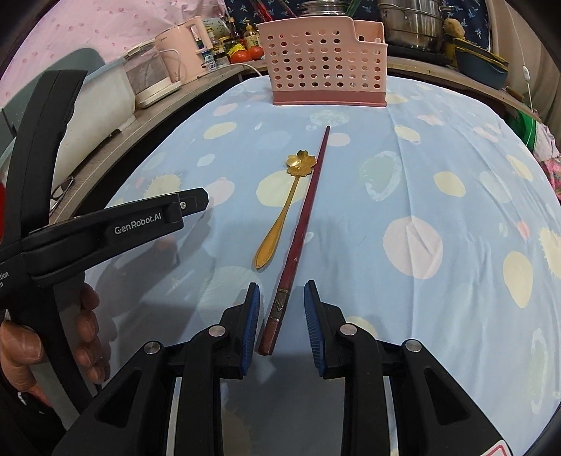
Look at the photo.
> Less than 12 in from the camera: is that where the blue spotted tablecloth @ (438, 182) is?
Yep.
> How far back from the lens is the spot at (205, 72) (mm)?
The depth is 571 mm.
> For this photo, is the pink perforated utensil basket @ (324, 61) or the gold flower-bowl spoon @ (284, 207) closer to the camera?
The gold flower-bowl spoon sits closer.
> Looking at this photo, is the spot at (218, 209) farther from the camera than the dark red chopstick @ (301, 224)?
Yep.
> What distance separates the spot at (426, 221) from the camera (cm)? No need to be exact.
It's roughly 13 cm from the lens.
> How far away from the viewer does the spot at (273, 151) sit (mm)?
Around 219 mm.
